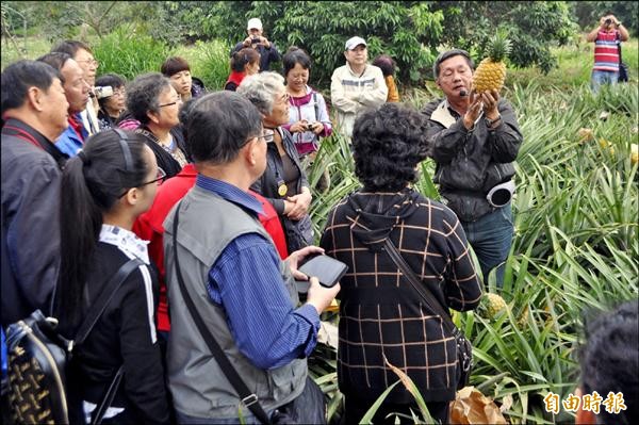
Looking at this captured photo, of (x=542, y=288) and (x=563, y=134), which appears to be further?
(x=563, y=134)

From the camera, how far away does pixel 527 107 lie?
24.9ft

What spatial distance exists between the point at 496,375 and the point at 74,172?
204 cm

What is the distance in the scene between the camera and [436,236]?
2314mm

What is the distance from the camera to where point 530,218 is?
14.6ft

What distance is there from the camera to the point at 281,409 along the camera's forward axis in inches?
82.4

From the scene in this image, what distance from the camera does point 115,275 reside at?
1.97 m

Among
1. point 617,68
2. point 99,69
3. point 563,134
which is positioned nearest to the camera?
point 563,134

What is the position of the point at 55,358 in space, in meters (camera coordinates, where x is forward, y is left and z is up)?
(1.87, 0.75, -0.41)

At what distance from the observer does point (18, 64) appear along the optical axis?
2.04 m

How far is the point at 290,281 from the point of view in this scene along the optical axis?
2.14 meters

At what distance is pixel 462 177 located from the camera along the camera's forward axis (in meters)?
3.55

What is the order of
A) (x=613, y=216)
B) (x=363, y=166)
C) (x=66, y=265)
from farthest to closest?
1. (x=613, y=216)
2. (x=363, y=166)
3. (x=66, y=265)

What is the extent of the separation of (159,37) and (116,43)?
2.07 meters

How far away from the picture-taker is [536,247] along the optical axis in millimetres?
4402

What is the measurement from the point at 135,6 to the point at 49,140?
11.3 metres

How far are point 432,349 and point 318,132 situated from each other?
2.85m

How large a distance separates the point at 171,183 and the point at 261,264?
2.56ft

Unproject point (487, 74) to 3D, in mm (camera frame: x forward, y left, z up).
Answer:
(3189, -811, 669)

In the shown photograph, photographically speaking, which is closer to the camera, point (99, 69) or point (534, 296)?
point (534, 296)

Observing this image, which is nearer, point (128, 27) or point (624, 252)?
point (624, 252)

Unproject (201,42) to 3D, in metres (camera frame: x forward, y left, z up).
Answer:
(11.66, 2.08, 3.01)

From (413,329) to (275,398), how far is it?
60 centimetres
